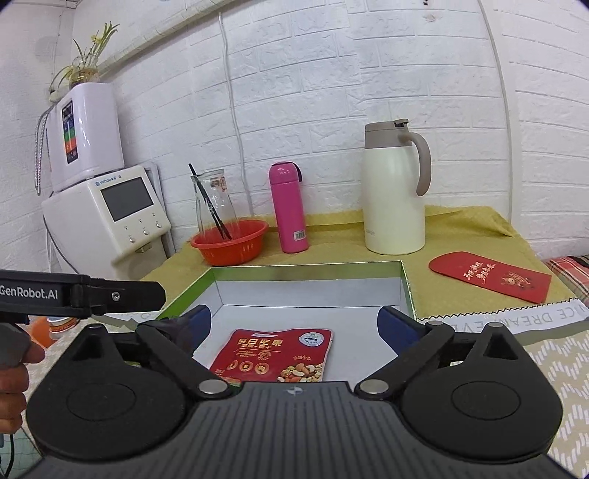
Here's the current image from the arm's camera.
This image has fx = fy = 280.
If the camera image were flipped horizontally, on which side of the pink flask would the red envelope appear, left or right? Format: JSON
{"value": "left"}
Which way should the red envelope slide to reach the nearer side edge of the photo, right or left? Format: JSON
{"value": "right"}
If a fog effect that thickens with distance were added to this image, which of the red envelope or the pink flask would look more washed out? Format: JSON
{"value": "the pink flask"}
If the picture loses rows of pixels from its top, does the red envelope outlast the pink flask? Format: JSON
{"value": "yes"}
